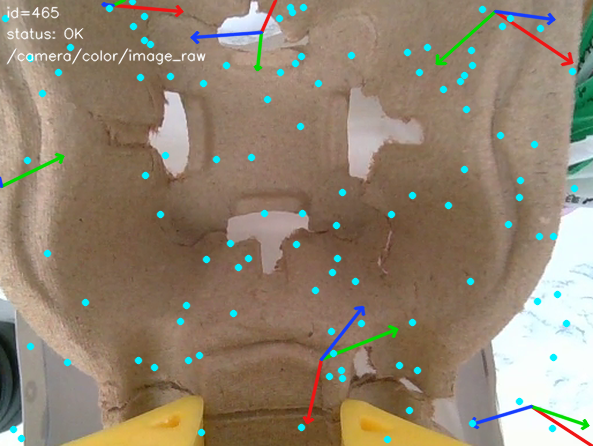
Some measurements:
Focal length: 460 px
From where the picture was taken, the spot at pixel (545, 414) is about thirty-seven centimetres away.
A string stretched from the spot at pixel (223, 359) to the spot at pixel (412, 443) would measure four centimetres.
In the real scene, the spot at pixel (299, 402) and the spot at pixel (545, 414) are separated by thirty-six centimetres, point to point.
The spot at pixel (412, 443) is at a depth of seven centimetres.
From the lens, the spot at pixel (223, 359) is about nine centimetres away.
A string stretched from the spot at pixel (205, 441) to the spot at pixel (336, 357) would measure three centimetres.
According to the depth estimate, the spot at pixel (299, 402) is nine centimetres from the camera.
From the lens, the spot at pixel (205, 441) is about eight centimetres away.
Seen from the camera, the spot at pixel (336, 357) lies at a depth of nine centimetres.
